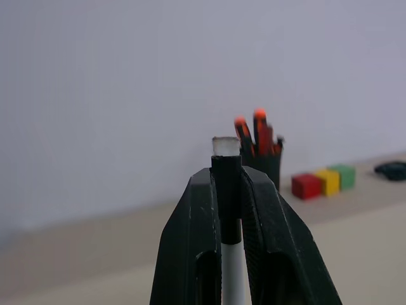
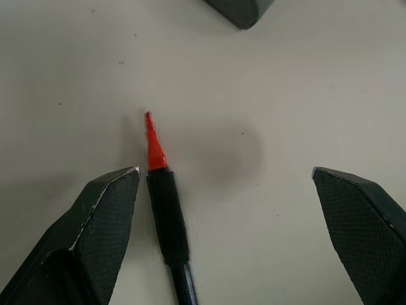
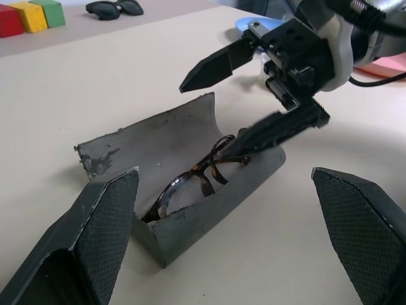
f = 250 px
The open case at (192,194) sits 22 cm from the camera.
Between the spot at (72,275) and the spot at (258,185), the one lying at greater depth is the spot at (258,185).
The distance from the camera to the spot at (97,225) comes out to 7 cm.
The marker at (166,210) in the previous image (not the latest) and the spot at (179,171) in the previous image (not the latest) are 2 cm apart.
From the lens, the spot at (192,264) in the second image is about 12 cm away.
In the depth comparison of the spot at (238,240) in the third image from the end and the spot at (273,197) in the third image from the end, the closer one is the spot at (273,197) in the third image from the end.
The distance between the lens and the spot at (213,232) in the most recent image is 20 cm.
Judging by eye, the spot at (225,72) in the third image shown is 23 cm from the camera.
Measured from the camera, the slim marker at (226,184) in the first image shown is 9 cm away.
